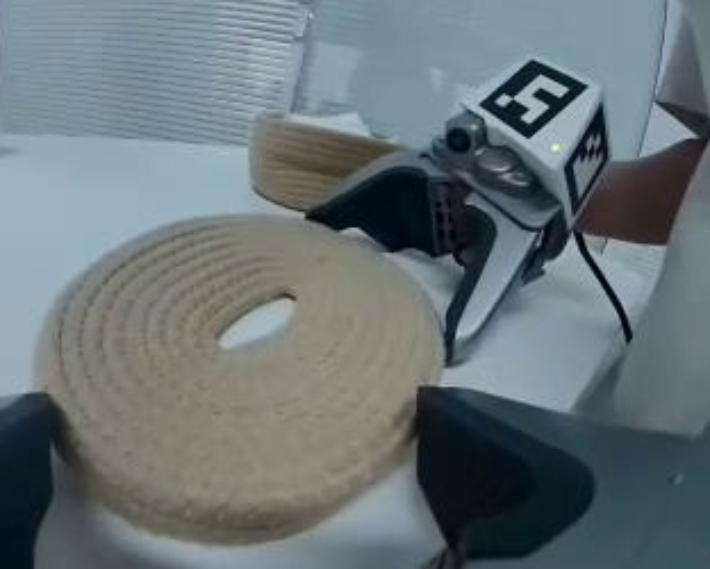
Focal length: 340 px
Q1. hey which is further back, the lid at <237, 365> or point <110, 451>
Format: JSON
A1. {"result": "lid at <237, 365>"}

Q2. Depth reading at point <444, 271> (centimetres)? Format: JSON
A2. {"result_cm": 28.8}

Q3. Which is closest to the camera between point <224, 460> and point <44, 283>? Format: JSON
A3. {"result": "point <224, 460>"}

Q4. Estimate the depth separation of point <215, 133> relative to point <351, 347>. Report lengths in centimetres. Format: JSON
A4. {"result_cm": 69.2}

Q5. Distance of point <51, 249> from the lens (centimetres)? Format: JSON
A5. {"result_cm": 15.2}

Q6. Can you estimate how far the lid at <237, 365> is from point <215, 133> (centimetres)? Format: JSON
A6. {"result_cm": 91.3}

